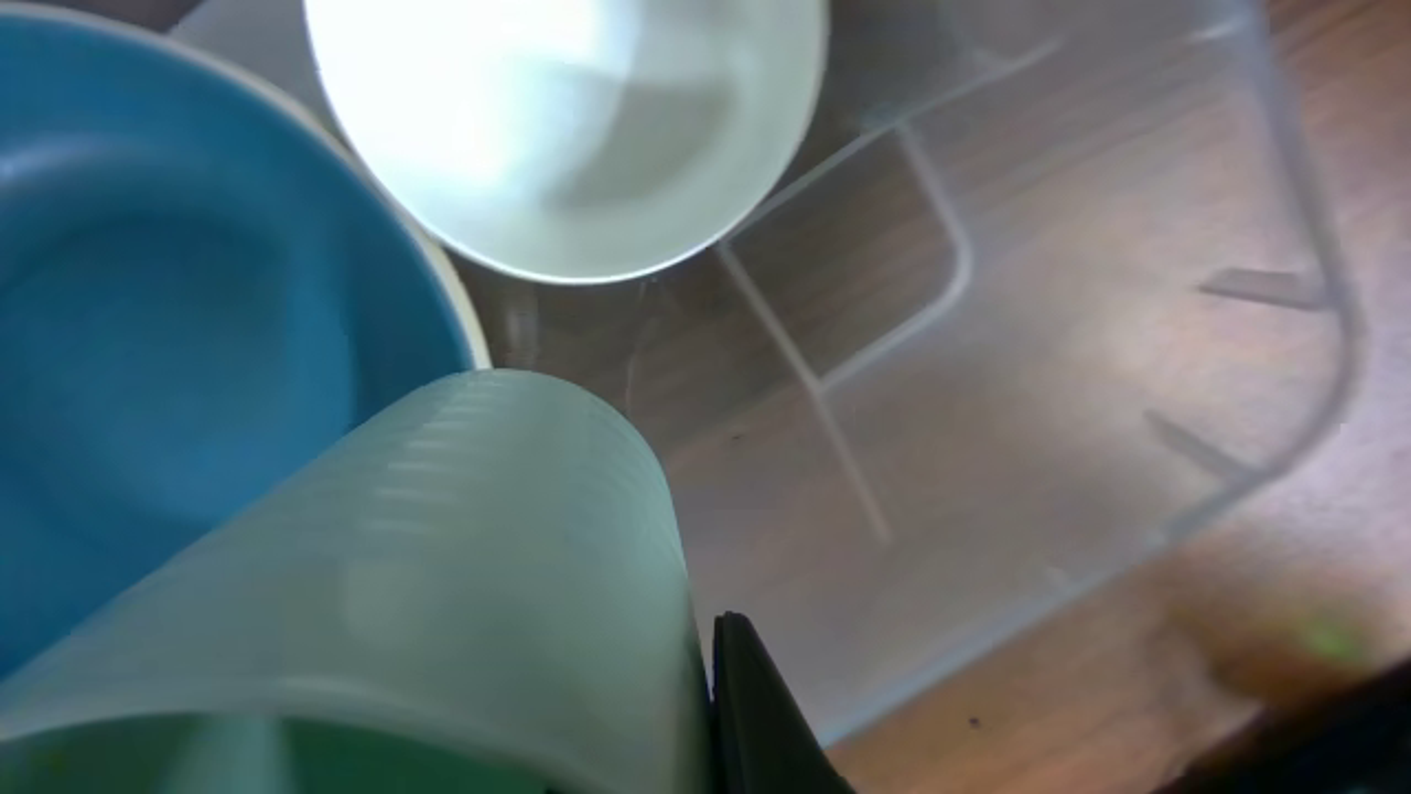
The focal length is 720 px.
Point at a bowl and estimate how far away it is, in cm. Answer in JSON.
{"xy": [576, 129], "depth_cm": 21.5}
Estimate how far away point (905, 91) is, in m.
0.244
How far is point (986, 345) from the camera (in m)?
0.276
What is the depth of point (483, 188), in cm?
20.9
